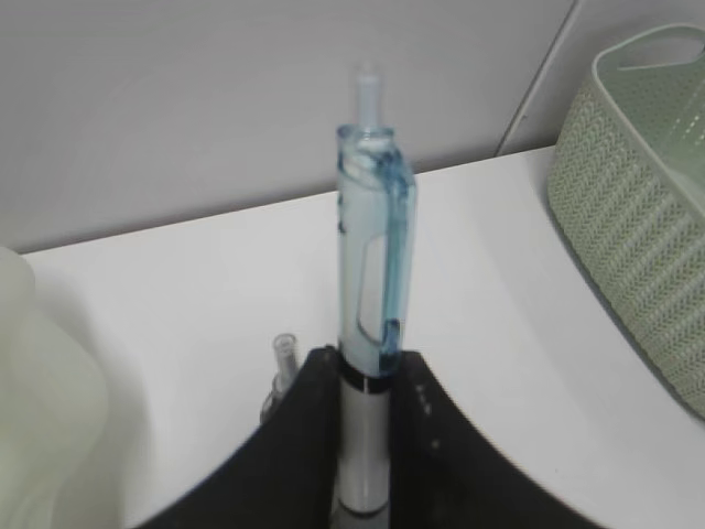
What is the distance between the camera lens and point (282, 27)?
0.726 feet

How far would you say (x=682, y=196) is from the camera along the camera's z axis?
0.235m

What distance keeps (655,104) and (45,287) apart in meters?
0.361

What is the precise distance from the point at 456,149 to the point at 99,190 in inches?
8.22

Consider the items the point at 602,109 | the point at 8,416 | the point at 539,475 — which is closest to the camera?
the point at 8,416

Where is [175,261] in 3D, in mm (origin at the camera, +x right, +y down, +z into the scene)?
(-90, 9, 278)

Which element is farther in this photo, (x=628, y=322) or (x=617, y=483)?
(x=628, y=322)

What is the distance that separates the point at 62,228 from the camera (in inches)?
10.41

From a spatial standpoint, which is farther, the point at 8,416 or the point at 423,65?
the point at 423,65

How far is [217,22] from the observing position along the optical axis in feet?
0.683

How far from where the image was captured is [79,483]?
214mm

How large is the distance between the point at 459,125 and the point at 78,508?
0.269m

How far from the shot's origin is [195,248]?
0.284m

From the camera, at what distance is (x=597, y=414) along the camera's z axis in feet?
0.874

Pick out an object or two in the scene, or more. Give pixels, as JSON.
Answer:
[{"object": "translucent blue pen", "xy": [372, 265]}]

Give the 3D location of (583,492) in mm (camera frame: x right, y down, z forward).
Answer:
(103, 110, 244)

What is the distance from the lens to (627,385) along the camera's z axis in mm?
279
